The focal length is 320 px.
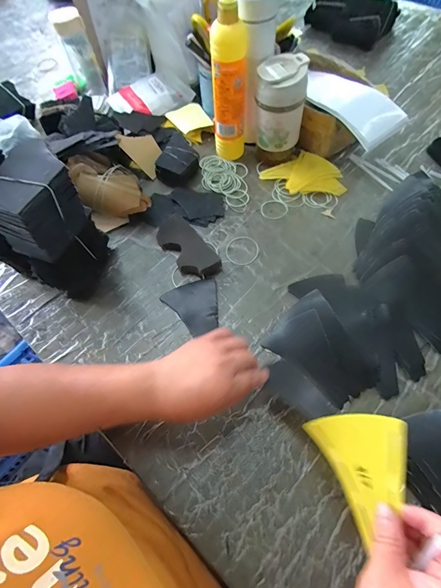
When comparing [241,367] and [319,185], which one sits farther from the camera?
[319,185]

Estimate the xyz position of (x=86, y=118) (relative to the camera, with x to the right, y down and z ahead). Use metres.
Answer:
(-0.224, -0.294, 0.530)

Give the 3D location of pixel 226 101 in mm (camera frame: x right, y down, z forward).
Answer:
(9, -312, 511)

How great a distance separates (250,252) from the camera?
0.509 meters

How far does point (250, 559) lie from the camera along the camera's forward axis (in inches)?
12.61

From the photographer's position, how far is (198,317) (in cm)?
45.5

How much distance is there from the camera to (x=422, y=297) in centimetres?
44.1

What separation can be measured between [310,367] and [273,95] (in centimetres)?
39.7

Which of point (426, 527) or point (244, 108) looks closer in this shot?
point (426, 527)

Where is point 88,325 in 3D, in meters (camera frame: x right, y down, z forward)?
(-0.191, 0.046, 0.457)

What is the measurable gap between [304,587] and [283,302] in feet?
1.035

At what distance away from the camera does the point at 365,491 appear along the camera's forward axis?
0.275 m

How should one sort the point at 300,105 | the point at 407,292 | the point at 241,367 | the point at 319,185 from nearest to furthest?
the point at 241,367 → the point at 407,292 → the point at 300,105 → the point at 319,185

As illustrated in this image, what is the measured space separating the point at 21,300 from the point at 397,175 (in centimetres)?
66.8

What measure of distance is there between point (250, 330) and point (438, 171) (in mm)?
454

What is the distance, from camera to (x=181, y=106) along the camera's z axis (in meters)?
0.688

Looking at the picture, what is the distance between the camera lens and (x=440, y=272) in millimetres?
441

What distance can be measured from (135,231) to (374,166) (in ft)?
1.477

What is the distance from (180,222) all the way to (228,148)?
7.38 inches

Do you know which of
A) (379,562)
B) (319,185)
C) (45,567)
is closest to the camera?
(45,567)

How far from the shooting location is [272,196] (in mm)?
564

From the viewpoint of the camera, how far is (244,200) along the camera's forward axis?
56.1 cm

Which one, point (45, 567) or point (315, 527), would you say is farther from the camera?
point (315, 527)
